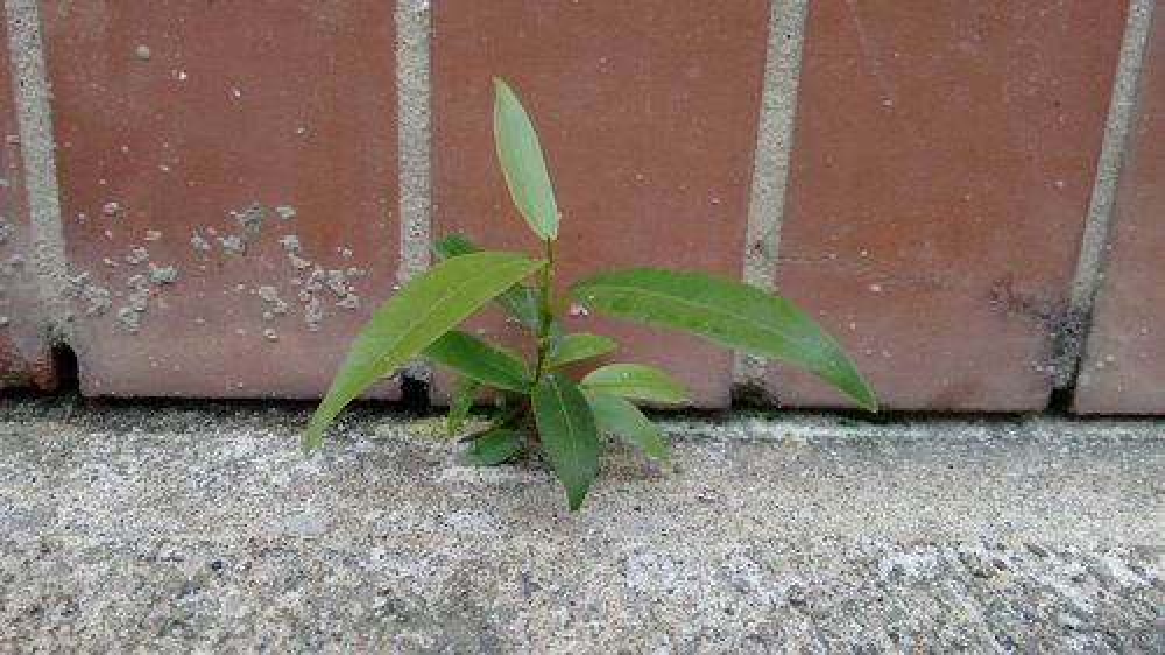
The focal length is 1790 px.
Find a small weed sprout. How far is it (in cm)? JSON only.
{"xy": [541, 308], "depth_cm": 34.7}
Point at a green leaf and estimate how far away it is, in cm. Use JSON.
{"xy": [723, 318], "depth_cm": 31.2}
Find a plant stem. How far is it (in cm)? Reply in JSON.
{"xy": [546, 306], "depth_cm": 34.6}
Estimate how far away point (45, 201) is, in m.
0.364
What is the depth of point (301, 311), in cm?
37.5
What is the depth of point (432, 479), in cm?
35.5
